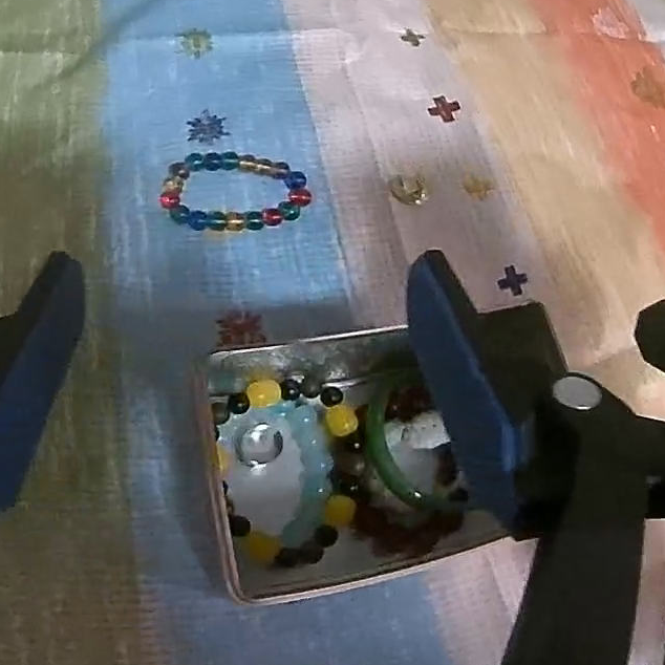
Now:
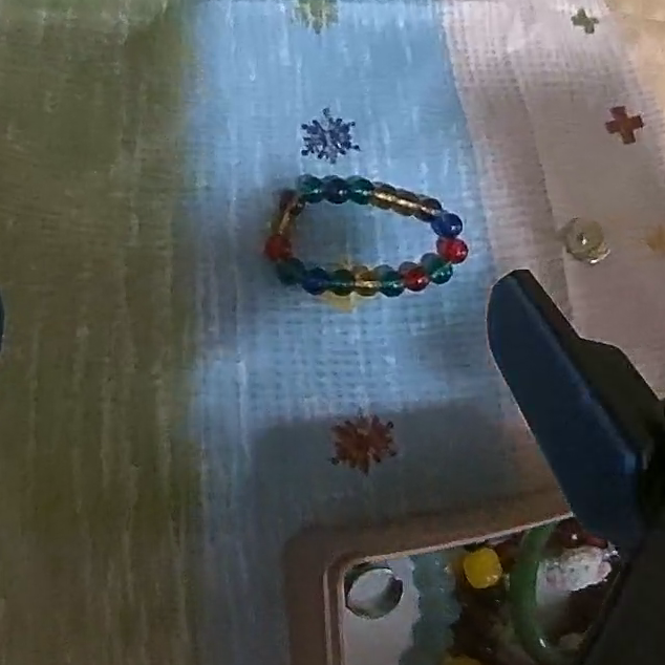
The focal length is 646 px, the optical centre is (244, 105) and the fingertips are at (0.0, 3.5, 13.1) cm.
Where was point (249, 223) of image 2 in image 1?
[150, 187]
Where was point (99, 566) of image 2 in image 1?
[47, 426]
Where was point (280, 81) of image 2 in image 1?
[170, 92]
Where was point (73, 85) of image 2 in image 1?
[24, 102]
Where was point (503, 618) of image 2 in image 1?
[365, 460]
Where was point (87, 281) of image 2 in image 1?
[37, 230]
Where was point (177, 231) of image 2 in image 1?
[99, 194]
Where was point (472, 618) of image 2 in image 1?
[340, 463]
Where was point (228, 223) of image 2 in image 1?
[135, 188]
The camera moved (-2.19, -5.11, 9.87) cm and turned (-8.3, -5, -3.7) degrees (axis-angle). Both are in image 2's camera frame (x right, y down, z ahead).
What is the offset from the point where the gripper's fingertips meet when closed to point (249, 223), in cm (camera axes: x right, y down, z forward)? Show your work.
Same point in image 1: (150, 187)
Lens distortion: small
With the camera's turn undone = (150, 187) rotated by (8.3, 5, 3.7) degrees = (206, 88)
Shift in y = 88 - 223 = -135 px
Pixels from centre = 88 - 105 = -17 px
Depth = (focal length · move down - pixels from centre · move ahead) / shift = (646 · (-5.11) - (-17) · 9.87) / (-135) = (-3301.06 - (-167.79)) / (-135) = -3133.27 / (-135) = 23.2 cm
Right of the camera = (x - centre x) · depth / focal length = (249 - 244) · 23.2 / 646 = 0.2 cm
Down from the camera = (y - centre y) · depth / focal length = (223 - 105) · 23.2 / 646 = 4.2 cm
Offset = (right, down, depth) - fingertips = (0.2, 4.2, 23.2) - (0.0, 3.5, 13.1) = (0.2, 0.7, 10.1) cm
Is that point where the fingertips would close? no
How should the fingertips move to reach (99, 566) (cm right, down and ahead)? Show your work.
Same point in image 1: (47, 426)
Lens distortion: too large to triangulate
Estimated depth ≈ 15.9 cm
Right of the camera ≈ -4.5 cm
Down from the camera ≈ 14.3 cm
Offset = (right, down, depth) - fingertips = (-4.5, 14.3, 15.9) - (0.0, 3.5, 13.1) = (-4.5, 10.8, 2.8) cm
Is that point where the fingertips would close? no
